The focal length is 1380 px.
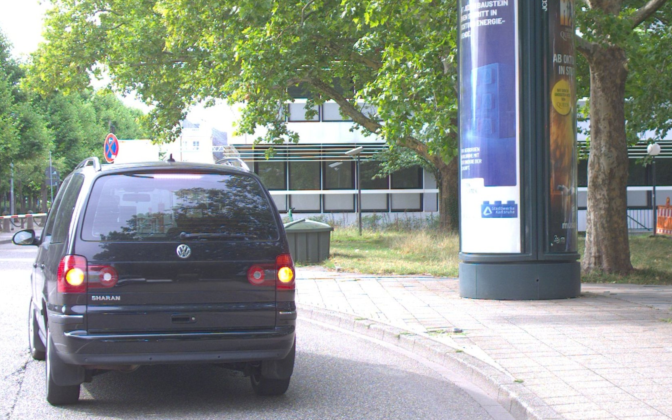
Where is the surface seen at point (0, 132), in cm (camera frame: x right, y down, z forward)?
(-1371, -313, 5648)

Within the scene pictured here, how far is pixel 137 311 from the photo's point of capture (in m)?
8.95

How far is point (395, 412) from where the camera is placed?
9.54 meters

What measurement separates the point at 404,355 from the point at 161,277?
429cm

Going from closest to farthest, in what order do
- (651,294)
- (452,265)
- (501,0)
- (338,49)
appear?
(501,0) → (651,294) → (452,265) → (338,49)

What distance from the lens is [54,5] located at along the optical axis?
3868 centimetres

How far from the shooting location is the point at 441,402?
9.98 metres

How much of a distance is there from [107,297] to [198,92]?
3553 cm

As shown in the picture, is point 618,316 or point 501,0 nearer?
point 618,316

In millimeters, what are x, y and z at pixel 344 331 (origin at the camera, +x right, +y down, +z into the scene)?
(96, 1302, 14836)

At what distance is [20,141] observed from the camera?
6345 centimetres

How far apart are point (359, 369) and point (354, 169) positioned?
49.4 meters

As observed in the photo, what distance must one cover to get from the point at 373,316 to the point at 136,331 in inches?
262

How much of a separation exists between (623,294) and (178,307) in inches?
419

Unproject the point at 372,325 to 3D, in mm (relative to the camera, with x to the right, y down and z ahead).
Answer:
(382, 1215, 14593)

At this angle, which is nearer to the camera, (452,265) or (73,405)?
(73,405)

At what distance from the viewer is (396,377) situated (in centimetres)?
1131

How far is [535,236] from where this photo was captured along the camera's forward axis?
16848 mm

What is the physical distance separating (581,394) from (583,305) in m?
6.69

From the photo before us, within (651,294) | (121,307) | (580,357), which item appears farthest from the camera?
(651,294)

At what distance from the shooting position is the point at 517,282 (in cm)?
1683

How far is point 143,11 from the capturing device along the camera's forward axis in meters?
39.4

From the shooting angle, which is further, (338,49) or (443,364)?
(338,49)
